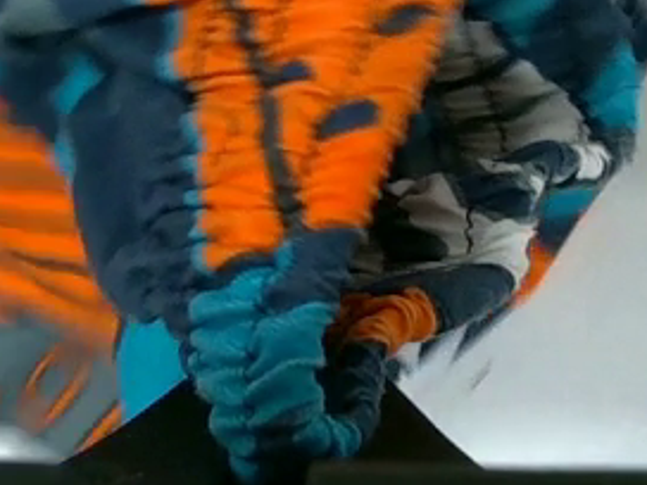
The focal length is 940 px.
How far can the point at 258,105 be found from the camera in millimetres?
100

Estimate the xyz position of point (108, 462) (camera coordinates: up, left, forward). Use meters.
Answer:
(-0.019, 0.018, 0.080)

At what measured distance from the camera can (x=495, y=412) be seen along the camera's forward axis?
0.267 meters

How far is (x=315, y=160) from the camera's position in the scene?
96 mm

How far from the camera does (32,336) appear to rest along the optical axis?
246 millimetres

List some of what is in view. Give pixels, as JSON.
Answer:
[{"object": "gathered elastic waistband", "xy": [277, 357]}]

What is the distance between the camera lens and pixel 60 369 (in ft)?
0.803

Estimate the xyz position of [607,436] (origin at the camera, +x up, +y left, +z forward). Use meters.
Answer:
(-0.055, -0.081, 0.265)

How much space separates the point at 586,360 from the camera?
264 millimetres

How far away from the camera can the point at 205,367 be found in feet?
0.289

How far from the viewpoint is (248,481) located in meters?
0.079
